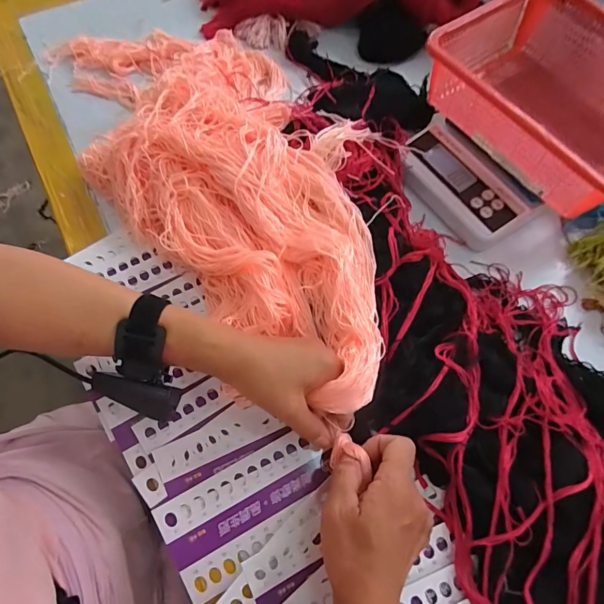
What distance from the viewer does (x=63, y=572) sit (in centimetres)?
25.6

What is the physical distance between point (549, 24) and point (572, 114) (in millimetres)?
100

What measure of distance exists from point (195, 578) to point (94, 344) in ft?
0.69

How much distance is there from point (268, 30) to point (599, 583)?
0.70 metres

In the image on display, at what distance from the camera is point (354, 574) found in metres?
0.25

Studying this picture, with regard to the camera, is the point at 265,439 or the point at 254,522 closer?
the point at 254,522

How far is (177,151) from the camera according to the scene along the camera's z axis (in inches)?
16.63

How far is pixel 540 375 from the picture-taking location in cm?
38.4

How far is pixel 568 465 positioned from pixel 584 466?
0.01 meters

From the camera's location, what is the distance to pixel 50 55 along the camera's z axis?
0.56m

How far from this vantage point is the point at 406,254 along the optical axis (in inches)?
16.56

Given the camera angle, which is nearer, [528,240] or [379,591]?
[379,591]

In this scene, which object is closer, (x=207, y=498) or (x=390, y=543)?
(x=390, y=543)

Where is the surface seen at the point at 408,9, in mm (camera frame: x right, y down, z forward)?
(124, -358, 575)

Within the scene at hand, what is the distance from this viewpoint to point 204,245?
0.39 m

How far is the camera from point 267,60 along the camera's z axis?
573 mm

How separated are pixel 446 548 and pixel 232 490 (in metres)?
0.19

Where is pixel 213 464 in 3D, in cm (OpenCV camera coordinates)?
(-8.3, 14.8, 33.0)

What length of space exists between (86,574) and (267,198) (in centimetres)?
36.6

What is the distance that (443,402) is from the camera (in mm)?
340

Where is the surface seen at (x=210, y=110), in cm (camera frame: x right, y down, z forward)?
(-10.4, -19.9, 44.8)

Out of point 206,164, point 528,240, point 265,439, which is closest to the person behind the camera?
point 265,439

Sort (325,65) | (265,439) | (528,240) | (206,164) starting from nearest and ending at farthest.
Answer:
(265,439) < (206,164) < (528,240) < (325,65)
